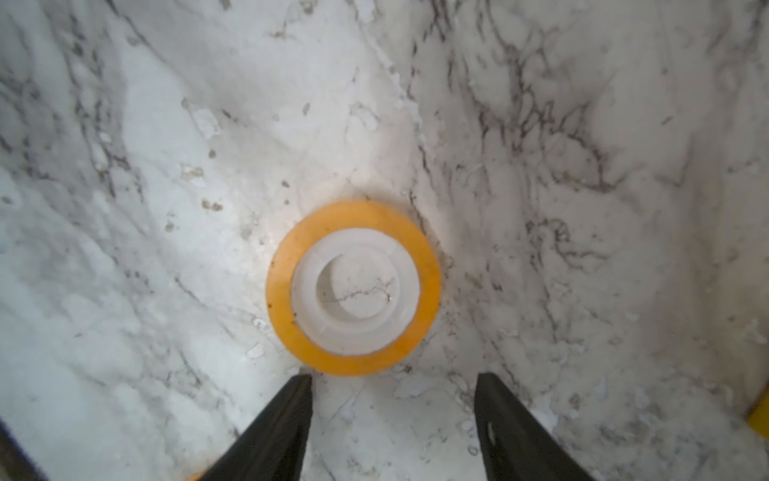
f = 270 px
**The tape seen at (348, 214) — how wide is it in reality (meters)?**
around 0.056 meters

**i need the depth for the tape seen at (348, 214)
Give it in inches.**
around 3.4 inches

